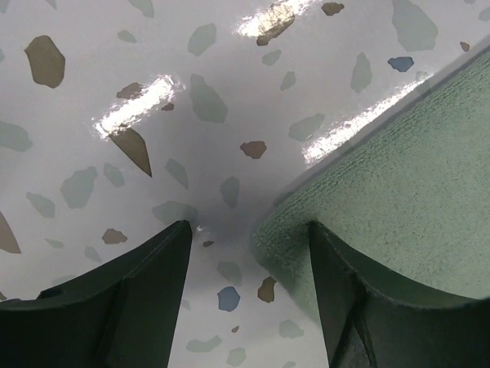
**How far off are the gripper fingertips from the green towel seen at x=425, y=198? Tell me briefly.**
About 8.9 cm straight-line.

